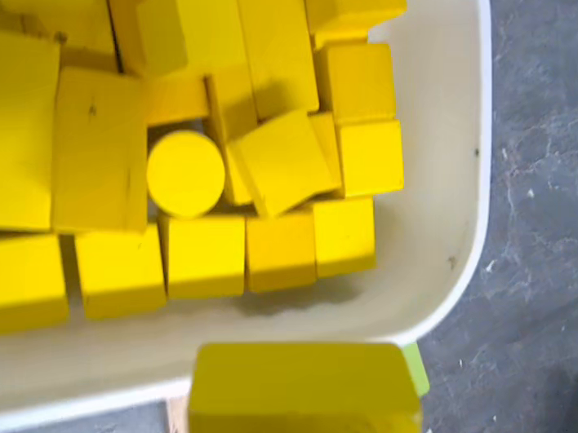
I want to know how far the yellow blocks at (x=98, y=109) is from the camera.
18.8 cm
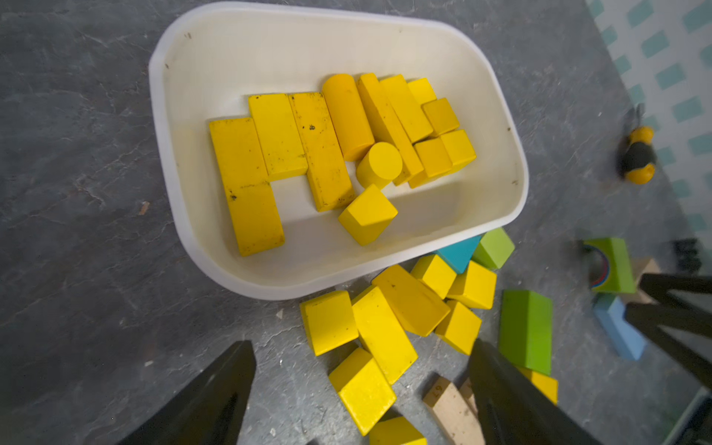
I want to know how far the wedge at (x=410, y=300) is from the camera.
18.7 cm
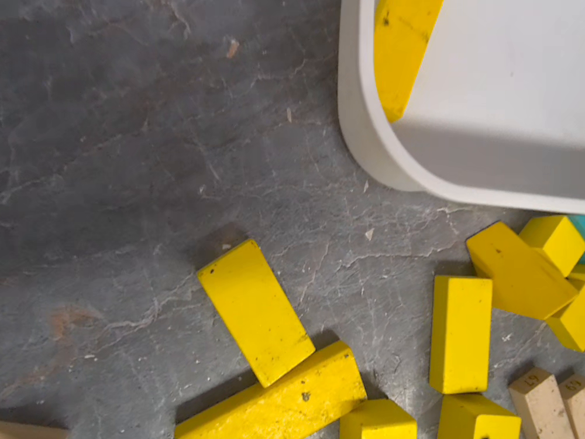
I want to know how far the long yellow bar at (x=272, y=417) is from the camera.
18.9 cm
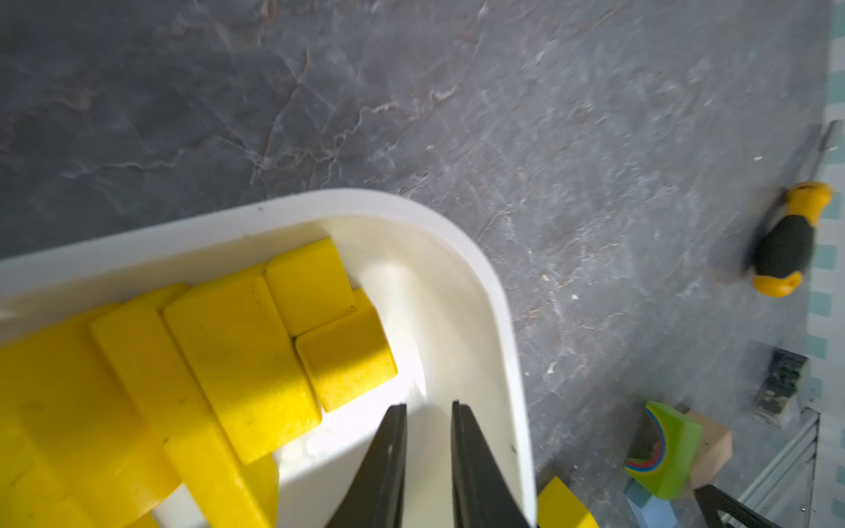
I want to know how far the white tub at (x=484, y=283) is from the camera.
8.8 cm
